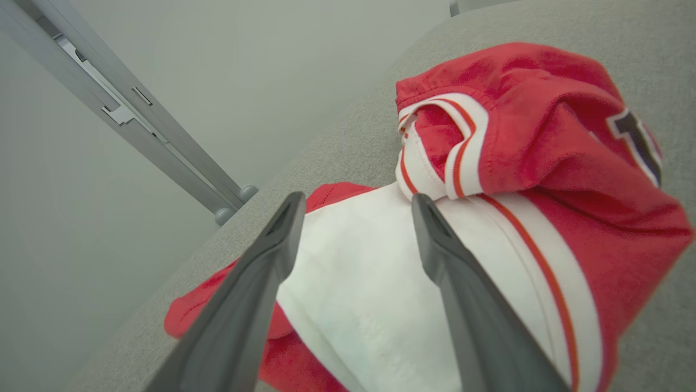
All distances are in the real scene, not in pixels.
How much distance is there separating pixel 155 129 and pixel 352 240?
490 mm

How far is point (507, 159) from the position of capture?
0.112 meters

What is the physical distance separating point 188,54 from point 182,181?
0.234 meters

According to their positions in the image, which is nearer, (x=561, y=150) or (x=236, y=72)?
(x=561, y=150)

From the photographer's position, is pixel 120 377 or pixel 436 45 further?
pixel 436 45

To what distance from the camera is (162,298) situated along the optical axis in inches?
9.94

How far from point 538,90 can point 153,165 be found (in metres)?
0.564

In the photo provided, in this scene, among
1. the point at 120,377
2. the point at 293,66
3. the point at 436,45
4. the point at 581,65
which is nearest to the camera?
the point at 581,65

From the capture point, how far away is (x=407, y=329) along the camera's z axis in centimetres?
10.2

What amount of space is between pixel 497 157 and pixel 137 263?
62.4 centimetres

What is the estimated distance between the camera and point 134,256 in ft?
1.609

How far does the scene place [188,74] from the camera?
0.471 metres

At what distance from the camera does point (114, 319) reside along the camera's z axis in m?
0.491

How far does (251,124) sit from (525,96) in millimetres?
546

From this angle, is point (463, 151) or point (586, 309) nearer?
point (586, 309)

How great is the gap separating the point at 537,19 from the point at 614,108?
1.348 ft

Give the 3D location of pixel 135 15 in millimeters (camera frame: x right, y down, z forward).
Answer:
(-333, -271, 401)

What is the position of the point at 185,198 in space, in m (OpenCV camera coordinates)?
(-0.323, 0.022, 0.524)

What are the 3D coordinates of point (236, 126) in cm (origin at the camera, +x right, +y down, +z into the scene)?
(-23.1, -12.8, 55.2)

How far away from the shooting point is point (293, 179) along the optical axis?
0.315 m

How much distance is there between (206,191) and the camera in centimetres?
54.9

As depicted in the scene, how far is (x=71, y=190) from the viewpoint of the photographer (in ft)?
1.331

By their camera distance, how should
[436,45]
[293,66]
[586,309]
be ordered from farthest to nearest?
1. [293,66]
2. [436,45]
3. [586,309]
